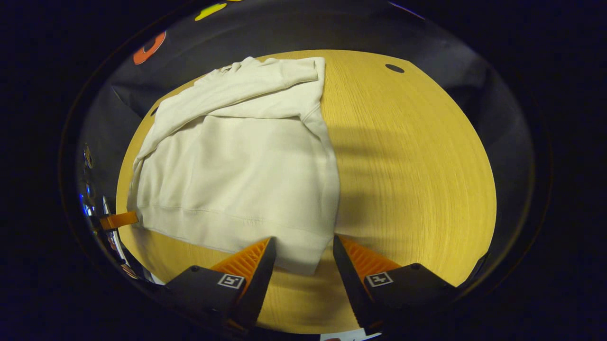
the spot at pixel <191, 228> distance from lens: 5.6 inches
distance from camera to the spot at pixel <340, 84>: 9.6 inches
Distance (the spot at pixel <340, 84>, the spot at pixel <359, 203>): 9.9 inches
Distance (the spot at pixel <304, 149>, the spot at pixel <430, 173>): 7.0 inches
the spot at pixel <331, 191> ↔ the spot at pixel <237, 185> distance: 4.2 inches
